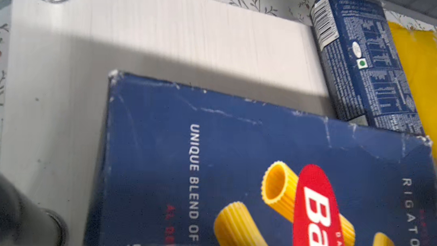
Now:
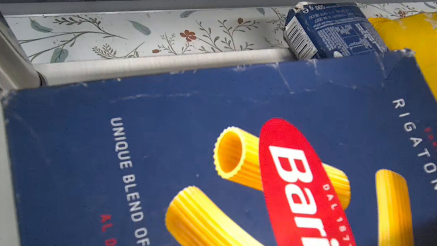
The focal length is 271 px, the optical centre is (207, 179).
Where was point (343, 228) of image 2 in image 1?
moved
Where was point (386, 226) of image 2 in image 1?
moved
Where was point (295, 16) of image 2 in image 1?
out of view
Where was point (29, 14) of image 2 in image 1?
out of view
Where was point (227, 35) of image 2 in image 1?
out of view
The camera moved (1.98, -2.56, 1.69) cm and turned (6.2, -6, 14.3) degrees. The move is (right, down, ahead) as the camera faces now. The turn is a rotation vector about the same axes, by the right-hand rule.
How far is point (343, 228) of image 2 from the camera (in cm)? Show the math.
In image 1: it moved, so can't triangulate
Depth by eye ≈ 10.4 cm
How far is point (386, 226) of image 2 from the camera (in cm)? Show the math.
In image 1: it moved, so can't triangulate
Depth by eye ≈ 10.9 cm
